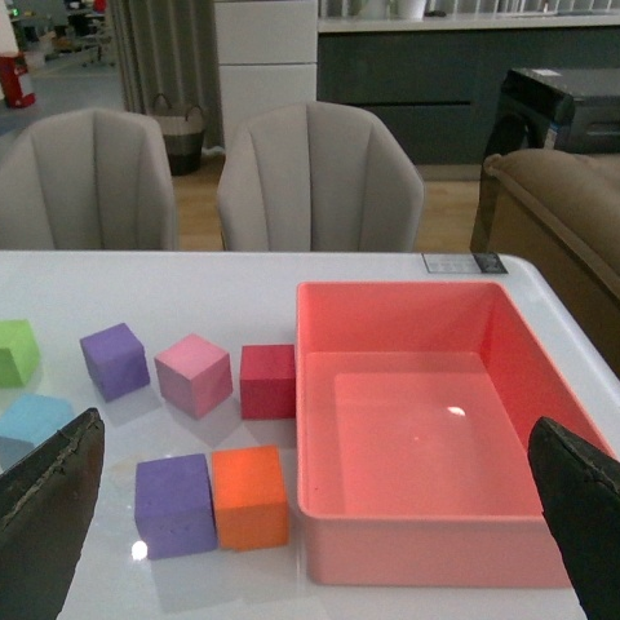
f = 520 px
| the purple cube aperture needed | 6.2 cm. |
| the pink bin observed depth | 38.7 cm. |
